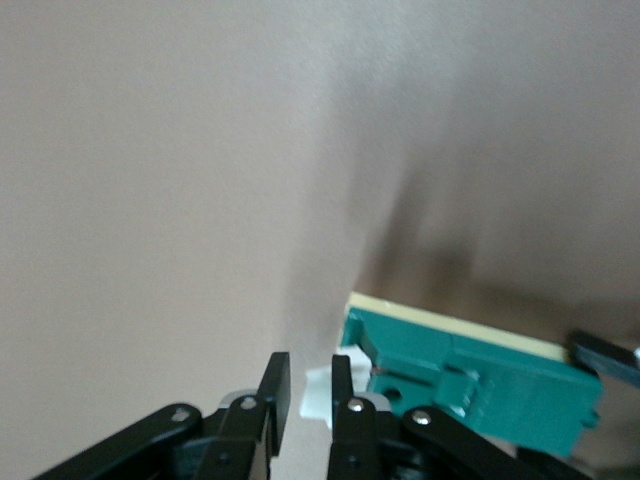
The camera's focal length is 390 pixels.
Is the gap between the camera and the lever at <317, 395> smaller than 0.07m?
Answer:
Nope
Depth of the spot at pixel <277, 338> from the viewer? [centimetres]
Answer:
22.5cm
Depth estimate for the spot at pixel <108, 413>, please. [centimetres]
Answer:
27.2cm
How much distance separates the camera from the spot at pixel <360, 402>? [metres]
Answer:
0.118m
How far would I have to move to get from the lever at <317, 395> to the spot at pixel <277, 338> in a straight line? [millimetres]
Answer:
73mm
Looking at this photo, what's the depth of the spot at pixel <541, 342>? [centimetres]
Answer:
19.0cm
